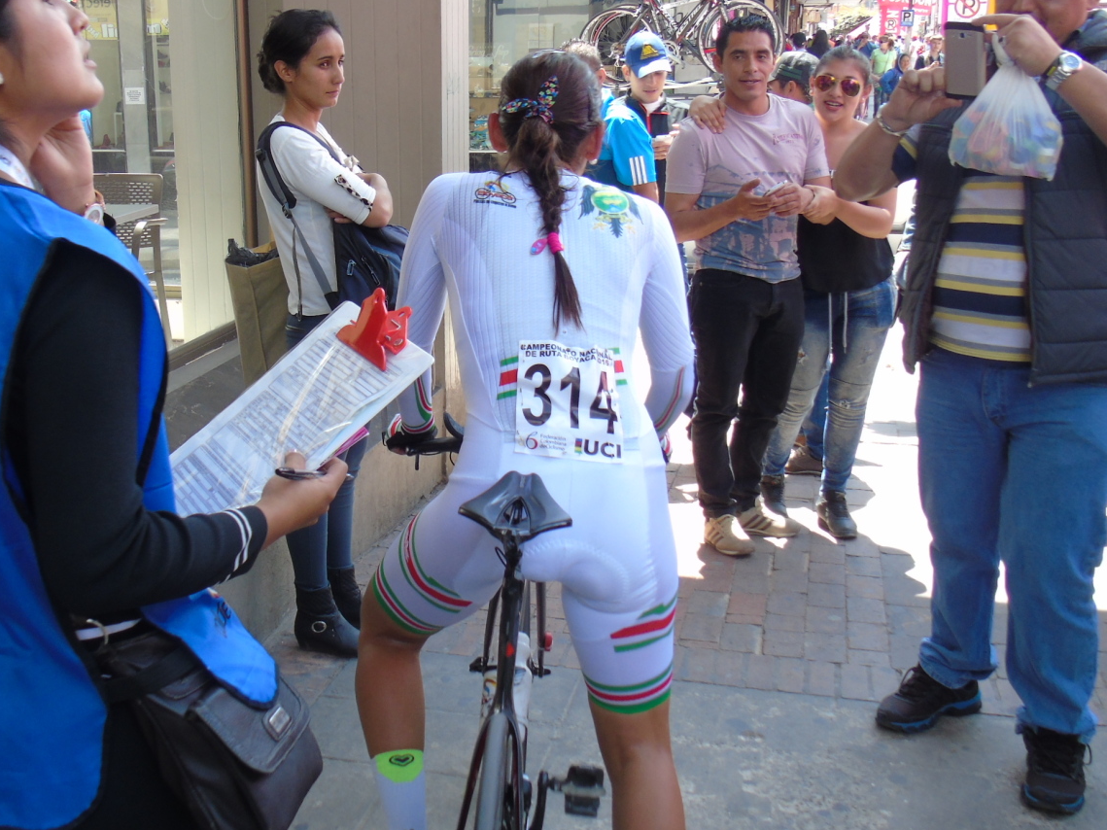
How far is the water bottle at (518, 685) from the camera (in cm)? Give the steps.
Opposite edges: (528, 635), (519, 738)
Physical span ≈ 20.8 cm
Span in the image = √((528 − 519)² + (738 − 635)²) = 103 px
Focal length ≈ 1230 px
Depth = focal length × physical span ÷ span in the image = 1230 × 20.8 ÷ 103 = 248.4 cm
